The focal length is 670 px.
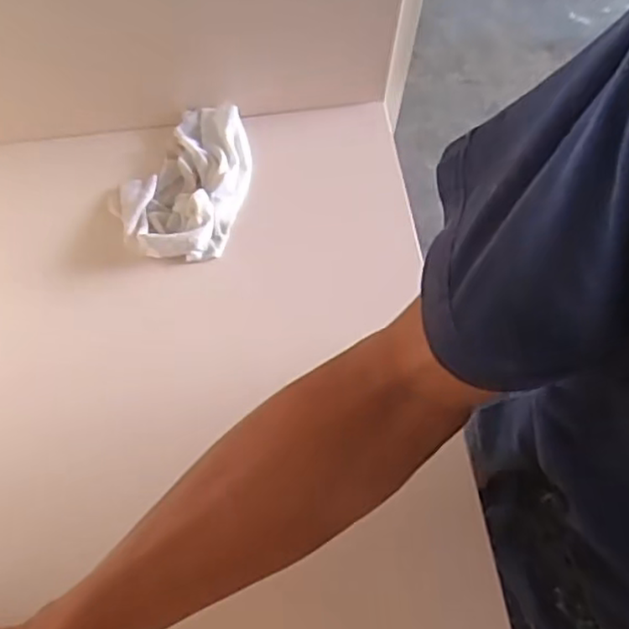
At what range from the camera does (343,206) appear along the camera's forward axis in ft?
2.31

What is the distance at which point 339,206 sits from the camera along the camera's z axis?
0.70 m

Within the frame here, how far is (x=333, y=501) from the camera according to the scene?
37.0cm

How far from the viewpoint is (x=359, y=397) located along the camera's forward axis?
0.35 meters

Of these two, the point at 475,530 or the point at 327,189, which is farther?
the point at 327,189

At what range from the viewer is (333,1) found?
2.120 feet

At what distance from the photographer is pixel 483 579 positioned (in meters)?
0.49

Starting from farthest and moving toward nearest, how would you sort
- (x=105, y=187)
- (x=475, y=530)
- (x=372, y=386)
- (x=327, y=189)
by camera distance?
(x=327, y=189) → (x=105, y=187) → (x=475, y=530) → (x=372, y=386)

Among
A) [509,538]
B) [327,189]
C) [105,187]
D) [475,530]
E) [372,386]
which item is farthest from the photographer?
[327,189]

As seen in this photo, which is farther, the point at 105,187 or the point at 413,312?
the point at 105,187

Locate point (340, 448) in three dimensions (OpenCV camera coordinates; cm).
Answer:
(0.9, 7.1, 35.9)

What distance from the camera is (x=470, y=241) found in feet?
1.04

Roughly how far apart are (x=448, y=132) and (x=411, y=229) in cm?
135.4

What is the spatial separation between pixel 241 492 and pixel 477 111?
185.0 cm

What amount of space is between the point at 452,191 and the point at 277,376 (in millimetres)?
410

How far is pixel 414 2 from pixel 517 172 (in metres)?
0.34

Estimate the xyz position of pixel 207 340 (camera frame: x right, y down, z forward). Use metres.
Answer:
(-0.117, 0.027, 0.683)

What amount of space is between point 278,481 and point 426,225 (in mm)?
1416

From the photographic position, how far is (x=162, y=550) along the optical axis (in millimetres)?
347

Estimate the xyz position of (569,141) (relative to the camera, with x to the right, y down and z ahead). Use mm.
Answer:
(94, -66, 281)

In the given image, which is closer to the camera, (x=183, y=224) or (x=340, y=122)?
(x=183, y=224)

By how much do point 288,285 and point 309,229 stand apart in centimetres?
6.2

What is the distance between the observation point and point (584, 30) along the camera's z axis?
2230 mm
